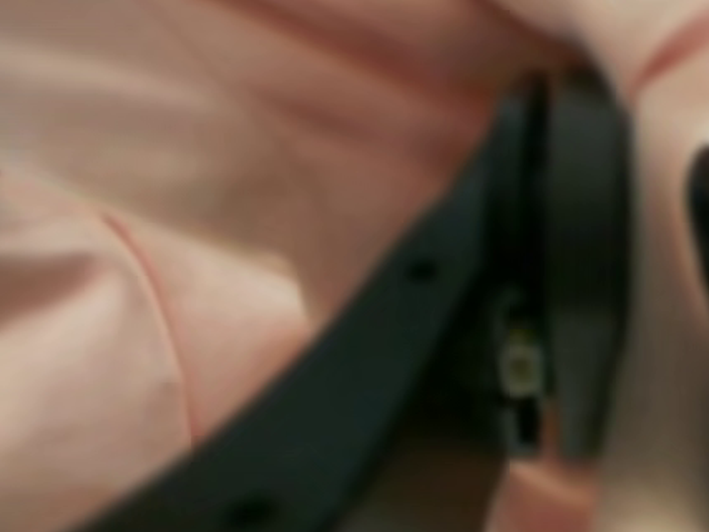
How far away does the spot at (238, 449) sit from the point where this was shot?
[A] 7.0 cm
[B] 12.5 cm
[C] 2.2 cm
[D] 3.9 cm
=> A
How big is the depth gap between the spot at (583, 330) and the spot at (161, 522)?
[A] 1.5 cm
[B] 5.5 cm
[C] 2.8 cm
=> C
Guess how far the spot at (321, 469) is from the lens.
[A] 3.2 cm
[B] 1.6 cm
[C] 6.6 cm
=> C
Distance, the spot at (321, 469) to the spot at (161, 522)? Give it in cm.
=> 1.0 cm
